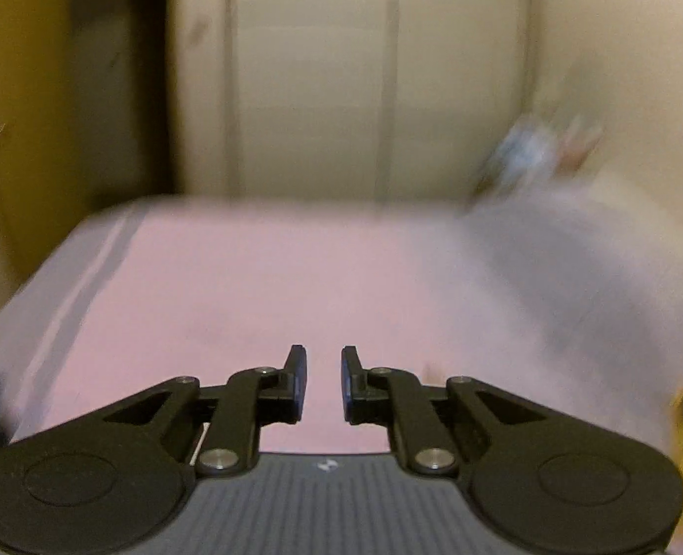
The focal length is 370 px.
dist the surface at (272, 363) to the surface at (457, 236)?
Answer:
81.6 cm.
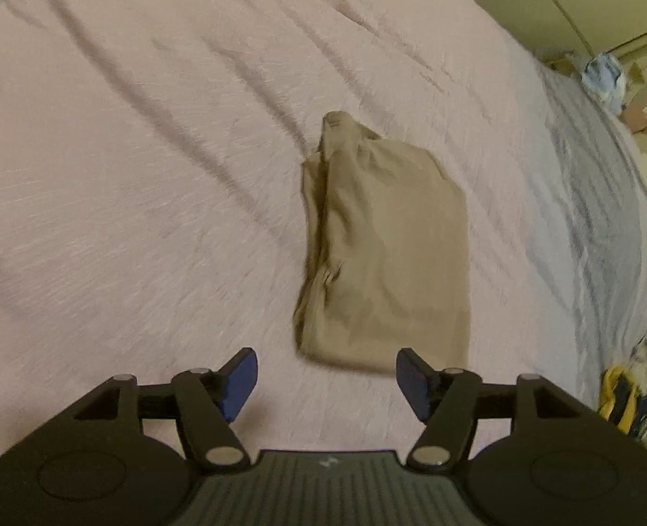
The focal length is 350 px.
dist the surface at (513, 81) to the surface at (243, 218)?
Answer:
79.3 cm.
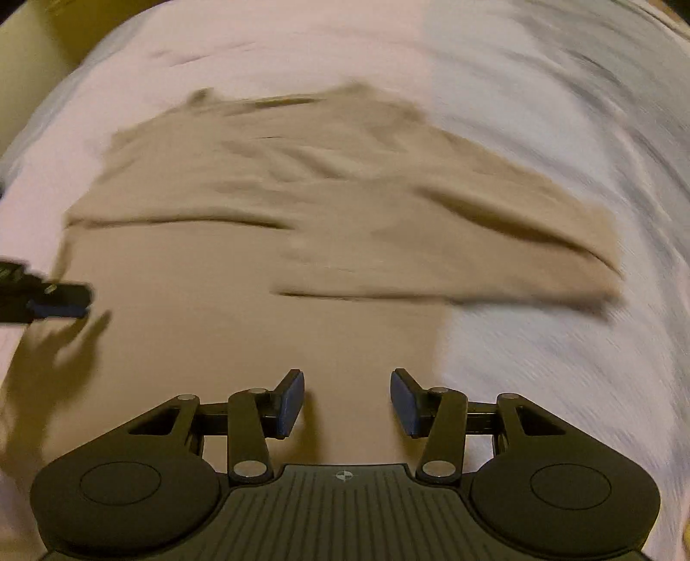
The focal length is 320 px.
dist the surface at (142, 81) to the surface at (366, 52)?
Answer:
40.5 cm.
